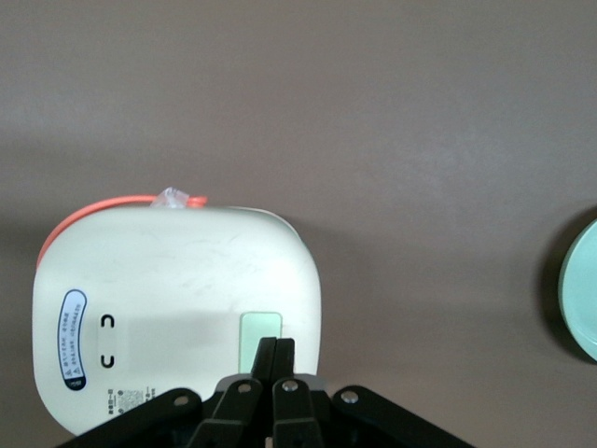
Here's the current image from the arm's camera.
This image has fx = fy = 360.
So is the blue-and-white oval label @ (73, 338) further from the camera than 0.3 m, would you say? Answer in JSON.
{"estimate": false}

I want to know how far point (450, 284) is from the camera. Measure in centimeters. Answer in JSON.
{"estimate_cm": 41.3}

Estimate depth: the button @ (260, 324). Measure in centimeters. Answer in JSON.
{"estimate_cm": 22.3}

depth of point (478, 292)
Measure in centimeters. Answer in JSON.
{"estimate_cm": 41.4}

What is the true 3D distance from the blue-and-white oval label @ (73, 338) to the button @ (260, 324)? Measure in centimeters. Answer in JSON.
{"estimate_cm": 11.6}

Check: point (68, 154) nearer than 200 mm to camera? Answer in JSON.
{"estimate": false}

